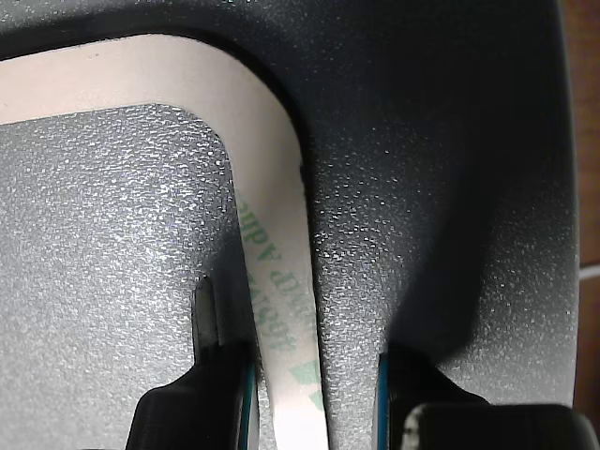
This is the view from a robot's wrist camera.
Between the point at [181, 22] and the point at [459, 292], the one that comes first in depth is the point at [181, 22].
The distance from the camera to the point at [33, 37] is 9.0 centimetres.
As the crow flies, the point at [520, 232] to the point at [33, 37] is 8.8 centimetres.
